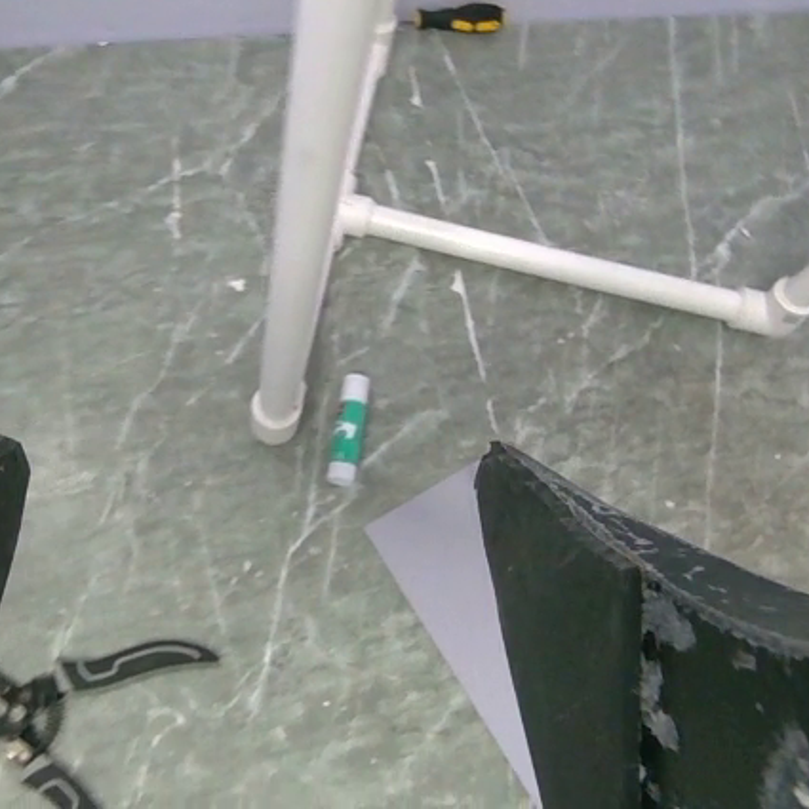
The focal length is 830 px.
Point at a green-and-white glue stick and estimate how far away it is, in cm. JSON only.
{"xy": [355, 385], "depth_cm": 60.5}
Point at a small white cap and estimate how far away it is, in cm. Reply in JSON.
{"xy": [337, 474], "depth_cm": 58.1}
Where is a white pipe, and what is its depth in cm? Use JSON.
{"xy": [328, 27], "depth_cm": 25.1}
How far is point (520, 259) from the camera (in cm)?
65.5
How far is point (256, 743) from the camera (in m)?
0.518
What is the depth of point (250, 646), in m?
0.542
